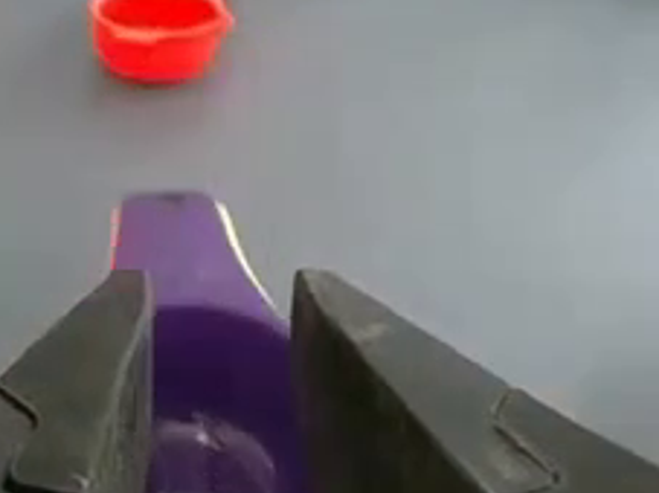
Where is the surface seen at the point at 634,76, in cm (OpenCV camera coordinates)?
(14.1, -8.2, 48.1)

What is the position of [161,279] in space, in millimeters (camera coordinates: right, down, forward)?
(-47, 9, 262)

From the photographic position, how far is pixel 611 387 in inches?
13.18

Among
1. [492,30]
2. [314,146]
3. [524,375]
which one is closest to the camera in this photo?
[524,375]

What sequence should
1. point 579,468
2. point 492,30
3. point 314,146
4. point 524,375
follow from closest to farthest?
point 579,468 → point 524,375 → point 314,146 → point 492,30

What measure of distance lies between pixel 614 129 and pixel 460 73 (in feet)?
0.235

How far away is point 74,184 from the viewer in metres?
0.374

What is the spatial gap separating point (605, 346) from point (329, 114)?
153 millimetres

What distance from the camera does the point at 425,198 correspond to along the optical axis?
39.5 centimetres

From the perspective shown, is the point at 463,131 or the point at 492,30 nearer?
the point at 463,131

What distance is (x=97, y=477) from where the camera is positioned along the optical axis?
6.4 centimetres

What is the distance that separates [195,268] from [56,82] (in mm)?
198

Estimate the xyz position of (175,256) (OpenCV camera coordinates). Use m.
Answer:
(-0.044, 0.003, 0.271)

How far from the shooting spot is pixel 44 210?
360mm

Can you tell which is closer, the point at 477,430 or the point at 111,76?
the point at 477,430

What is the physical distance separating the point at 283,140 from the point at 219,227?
0.133 meters

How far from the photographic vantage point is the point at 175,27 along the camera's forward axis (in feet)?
1.464

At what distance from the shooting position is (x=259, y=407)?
0.264 m

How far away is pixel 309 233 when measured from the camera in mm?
370

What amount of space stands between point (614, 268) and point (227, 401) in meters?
0.174

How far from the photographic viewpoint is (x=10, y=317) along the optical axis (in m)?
0.320

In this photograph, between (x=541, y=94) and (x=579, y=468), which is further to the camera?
(x=541, y=94)
